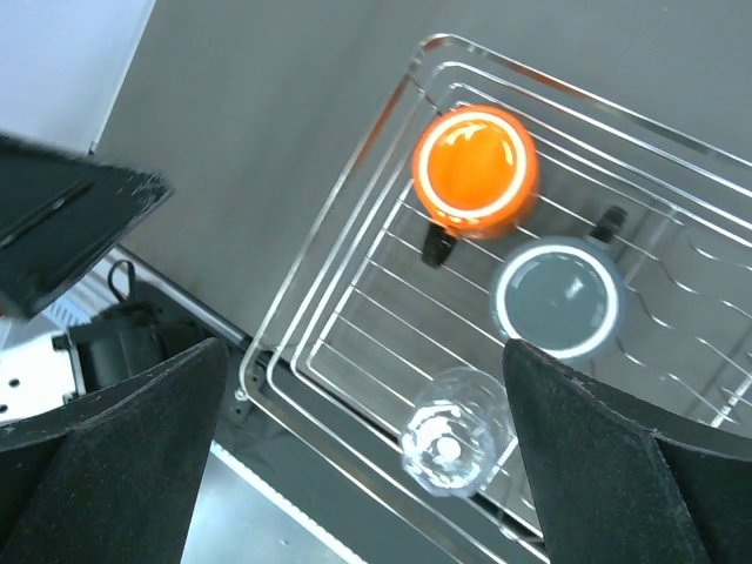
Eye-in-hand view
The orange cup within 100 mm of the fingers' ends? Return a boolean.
false

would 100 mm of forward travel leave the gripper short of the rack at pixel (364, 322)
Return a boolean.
true

